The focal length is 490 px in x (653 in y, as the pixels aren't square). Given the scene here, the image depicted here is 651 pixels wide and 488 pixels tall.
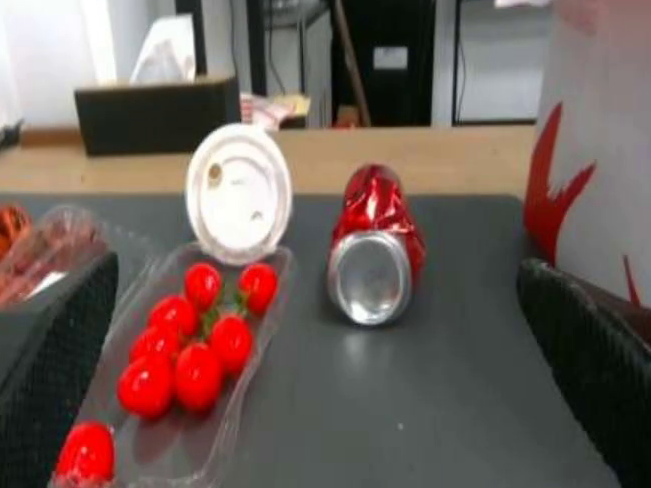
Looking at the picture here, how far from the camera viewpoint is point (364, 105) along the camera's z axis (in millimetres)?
2693

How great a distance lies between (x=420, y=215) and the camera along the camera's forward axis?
0.503 meters

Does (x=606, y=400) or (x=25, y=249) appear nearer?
(x=606, y=400)

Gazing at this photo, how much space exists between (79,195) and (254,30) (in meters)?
0.898

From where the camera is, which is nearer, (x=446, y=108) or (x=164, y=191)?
(x=164, y=191)

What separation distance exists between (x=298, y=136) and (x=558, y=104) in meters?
0.439

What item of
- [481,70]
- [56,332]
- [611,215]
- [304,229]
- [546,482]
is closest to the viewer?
[56,332]

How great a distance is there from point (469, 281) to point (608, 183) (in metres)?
0.117

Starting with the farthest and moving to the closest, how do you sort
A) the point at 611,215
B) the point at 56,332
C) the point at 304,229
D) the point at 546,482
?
1. the point at 304,229
2. the point at 611,215
3. the point at 546,482
4. the point at 56,332

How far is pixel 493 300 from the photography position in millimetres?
375

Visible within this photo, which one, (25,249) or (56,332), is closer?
(56,332)

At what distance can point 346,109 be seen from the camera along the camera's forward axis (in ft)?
9.039

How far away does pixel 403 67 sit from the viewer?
8.707ft

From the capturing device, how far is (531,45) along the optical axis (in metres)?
2.591

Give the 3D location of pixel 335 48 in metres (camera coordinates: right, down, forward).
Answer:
(0.046, -0.801, 2.667)

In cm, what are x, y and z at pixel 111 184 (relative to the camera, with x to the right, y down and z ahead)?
(-28.3, -5.9, 61.4)

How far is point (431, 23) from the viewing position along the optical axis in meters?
2.551

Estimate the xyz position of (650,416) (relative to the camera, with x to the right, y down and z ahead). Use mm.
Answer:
(54, 22, 87)

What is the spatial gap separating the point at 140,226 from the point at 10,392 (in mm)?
456

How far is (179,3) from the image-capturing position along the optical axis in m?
0.861

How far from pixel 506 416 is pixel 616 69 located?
0.160 m

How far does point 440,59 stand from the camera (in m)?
2.653

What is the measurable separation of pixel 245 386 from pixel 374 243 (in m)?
0.113
